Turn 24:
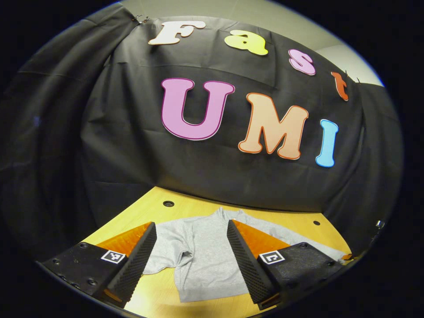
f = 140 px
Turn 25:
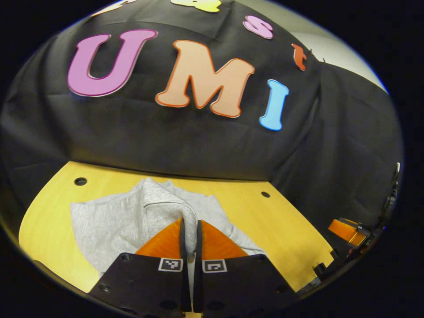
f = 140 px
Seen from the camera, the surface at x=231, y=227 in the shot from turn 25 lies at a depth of 38.4 cm.
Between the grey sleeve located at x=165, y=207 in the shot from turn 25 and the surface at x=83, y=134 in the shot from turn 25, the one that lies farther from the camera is the surface at x=83, y=134 in the shot from turn 25.
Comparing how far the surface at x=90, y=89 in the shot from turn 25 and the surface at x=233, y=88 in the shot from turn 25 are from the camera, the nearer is the surface at x=90, y=89 in the shot from turn 25.
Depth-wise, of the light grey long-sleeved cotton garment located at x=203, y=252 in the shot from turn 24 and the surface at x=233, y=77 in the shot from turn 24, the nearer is the light grey long-sleeved cotton garment located at x=203, y=252 in the shot from turn 24.
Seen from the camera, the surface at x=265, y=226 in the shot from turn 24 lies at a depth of 51.1 cm.
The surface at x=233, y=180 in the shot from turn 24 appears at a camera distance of 62.4 cm.
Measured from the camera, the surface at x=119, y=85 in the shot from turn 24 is 49.7 cm away.
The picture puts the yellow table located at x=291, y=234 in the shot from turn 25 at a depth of 39.4 cm.
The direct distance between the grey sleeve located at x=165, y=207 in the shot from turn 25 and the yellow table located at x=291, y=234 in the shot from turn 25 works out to 50.0 cm.
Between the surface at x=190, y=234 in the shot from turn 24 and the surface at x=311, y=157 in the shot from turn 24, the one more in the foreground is the surface at x=190, y=234 in the shot from turn 24.
